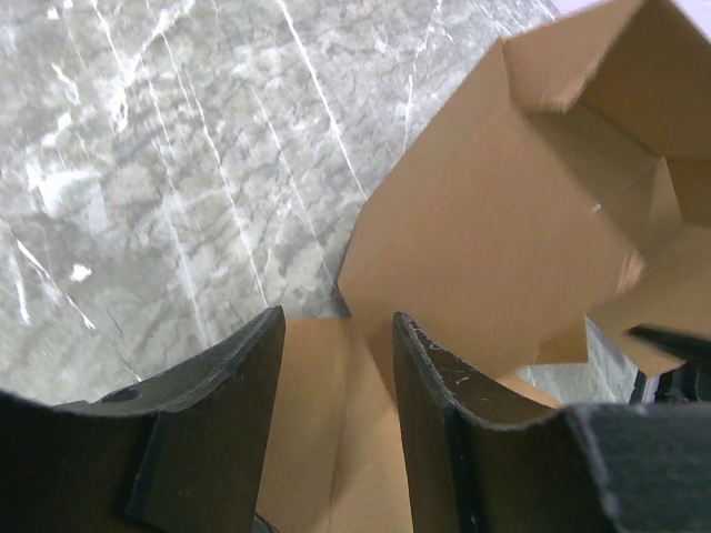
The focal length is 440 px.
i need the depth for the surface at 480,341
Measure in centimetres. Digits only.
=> 17.1
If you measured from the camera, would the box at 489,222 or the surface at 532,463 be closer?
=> surface at 532,463
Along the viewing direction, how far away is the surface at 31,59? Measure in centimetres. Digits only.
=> 17.6
